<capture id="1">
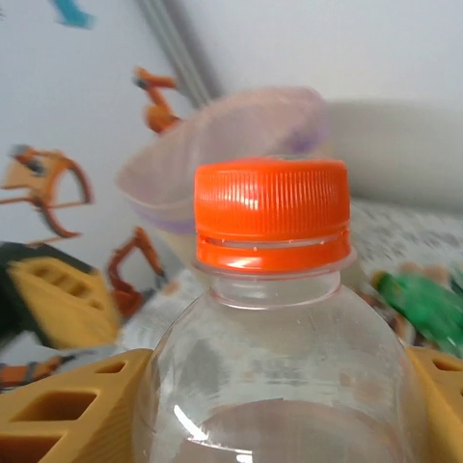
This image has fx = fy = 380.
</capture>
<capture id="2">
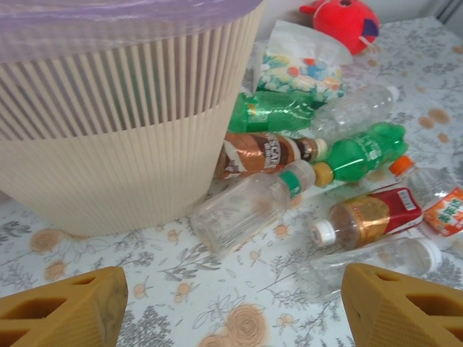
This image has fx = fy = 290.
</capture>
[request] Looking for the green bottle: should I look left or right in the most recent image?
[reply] Right.
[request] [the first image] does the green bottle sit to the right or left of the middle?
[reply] Right.
